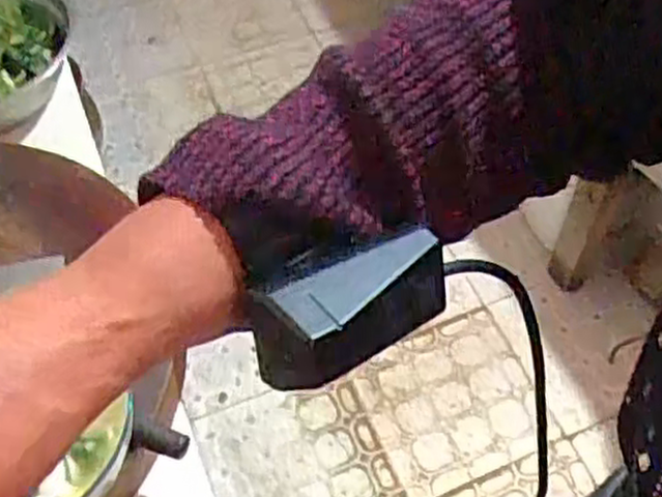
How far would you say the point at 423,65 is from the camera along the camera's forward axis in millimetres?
291

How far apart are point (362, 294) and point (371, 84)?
0.273ft

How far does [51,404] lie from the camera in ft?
0.750

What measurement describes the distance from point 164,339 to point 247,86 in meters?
1.756

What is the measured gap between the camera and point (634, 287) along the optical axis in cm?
148.4

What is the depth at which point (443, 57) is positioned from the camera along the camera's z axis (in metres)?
0.293

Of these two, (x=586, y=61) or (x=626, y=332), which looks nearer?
(x=586, y=61)

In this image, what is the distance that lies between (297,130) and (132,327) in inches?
3.44

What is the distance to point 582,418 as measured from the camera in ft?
4.552

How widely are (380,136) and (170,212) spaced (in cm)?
7.6

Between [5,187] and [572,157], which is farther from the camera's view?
[5,187]

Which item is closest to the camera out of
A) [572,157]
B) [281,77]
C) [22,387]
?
[22,387]

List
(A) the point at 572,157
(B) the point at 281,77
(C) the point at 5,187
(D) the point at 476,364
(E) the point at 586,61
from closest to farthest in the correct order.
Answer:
(E) the point at 586,61
(A) the point at 572,157
(C) the point at 5,187
(D) the point at 476,364
(B) the point at 281,77

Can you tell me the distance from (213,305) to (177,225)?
0.028 metres

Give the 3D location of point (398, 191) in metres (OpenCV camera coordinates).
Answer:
(0.024, -0.020, 0.281)

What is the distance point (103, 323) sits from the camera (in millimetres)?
240

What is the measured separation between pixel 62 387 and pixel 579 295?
1373 mm

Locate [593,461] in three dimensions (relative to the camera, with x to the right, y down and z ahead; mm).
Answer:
(446, 362, 1350)

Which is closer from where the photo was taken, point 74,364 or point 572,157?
point 74,364

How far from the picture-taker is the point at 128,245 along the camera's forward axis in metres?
0.256

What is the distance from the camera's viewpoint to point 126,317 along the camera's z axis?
24.4 cm

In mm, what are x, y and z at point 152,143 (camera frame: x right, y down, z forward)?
(-395, -236, 1853)

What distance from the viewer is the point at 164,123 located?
1.857 m
